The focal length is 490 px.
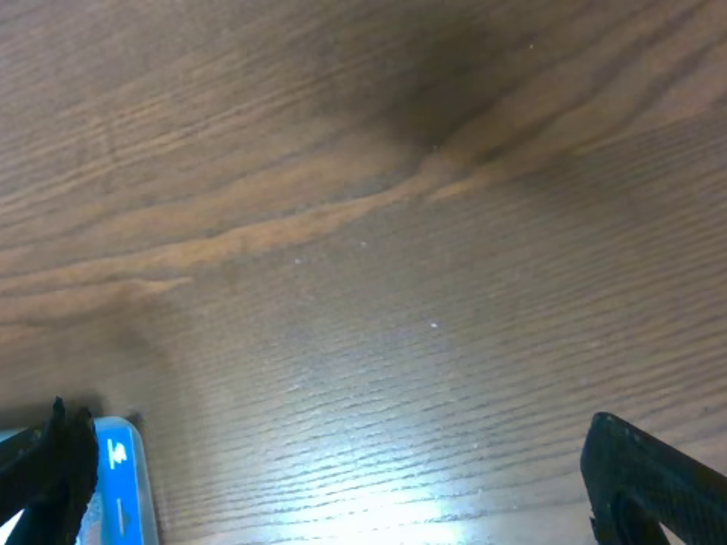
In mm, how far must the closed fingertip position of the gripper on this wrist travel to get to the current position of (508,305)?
175

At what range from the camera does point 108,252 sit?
28.6cm

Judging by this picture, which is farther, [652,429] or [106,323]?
[106,323]

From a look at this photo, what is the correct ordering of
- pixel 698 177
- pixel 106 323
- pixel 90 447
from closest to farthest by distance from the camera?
pixel 90 447 < pixel 698 177 < pixel 106 323

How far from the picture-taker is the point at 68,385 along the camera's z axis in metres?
0.288

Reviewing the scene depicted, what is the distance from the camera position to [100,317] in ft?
0.938

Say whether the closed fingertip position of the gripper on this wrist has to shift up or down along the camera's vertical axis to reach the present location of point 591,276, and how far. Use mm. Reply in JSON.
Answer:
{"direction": "up", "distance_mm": 33}

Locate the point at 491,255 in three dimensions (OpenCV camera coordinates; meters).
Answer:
(0.064, -0.009, 0.252)

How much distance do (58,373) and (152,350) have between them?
2.59 inches

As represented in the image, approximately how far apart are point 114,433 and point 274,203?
6.24 inches

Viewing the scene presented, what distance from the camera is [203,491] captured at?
27.3 centimetres

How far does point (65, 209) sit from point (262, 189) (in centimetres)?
12.8

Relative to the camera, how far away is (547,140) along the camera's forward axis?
250 millimetres

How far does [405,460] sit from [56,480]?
0.202 meters

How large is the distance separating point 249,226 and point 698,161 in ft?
0.745

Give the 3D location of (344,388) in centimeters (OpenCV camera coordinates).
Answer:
(-1.0, 6.2, 26.2)

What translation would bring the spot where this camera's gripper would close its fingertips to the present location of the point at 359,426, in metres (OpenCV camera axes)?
(0.003, 0.047, 0.166)

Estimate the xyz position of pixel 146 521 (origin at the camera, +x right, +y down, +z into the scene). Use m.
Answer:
(-0.123, 0.141, 0.270)

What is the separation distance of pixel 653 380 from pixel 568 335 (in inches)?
1.70

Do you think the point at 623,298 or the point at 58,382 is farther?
the point at 58,382

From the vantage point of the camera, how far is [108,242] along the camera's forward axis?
0.938ft

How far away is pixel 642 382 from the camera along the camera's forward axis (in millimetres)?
240

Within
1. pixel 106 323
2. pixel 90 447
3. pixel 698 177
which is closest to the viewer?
pixel 90 447

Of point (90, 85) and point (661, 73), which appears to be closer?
point (661, 73)

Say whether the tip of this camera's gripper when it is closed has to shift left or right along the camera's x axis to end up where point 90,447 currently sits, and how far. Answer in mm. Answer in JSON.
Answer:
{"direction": "left", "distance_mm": 47}

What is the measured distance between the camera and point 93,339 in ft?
0.939

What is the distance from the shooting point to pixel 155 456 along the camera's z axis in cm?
27.9
